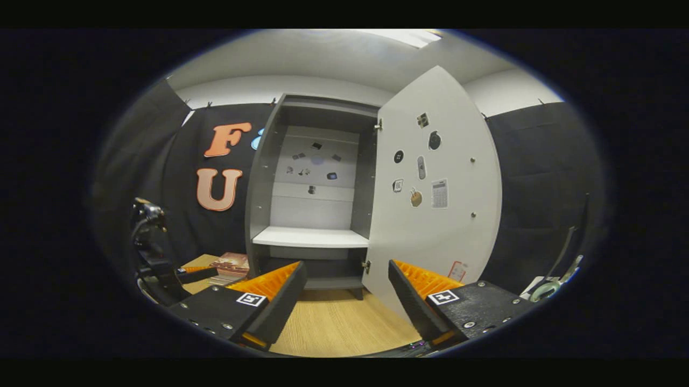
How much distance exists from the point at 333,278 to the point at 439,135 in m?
0.684

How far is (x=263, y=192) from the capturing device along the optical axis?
0.564 metres

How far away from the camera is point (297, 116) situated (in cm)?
65.3

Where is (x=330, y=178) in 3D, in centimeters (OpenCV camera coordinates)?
(-7.4, -11.0, 82.8)

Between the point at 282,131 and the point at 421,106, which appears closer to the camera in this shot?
the point at 421,106

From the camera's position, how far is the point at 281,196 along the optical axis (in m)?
0.767

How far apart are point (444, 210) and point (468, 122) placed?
17.3 cm

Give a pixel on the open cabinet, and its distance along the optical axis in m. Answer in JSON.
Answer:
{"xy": [317, 199], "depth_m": 0.808}

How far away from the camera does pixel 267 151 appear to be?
511 millimetres

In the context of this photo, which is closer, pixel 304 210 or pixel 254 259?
pixel 254 259

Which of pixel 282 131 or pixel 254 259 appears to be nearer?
pixel 254 259

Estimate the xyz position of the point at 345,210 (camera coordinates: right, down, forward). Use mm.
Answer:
(2, 69, 835)

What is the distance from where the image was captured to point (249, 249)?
0.451m

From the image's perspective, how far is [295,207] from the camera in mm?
783

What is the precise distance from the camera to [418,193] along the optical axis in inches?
12.79

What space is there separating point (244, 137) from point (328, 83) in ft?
3.997

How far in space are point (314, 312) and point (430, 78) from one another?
0.880m

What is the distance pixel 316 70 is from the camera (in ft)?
4.346

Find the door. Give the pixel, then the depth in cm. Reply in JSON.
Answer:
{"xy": [436, 199], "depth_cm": 27.1}
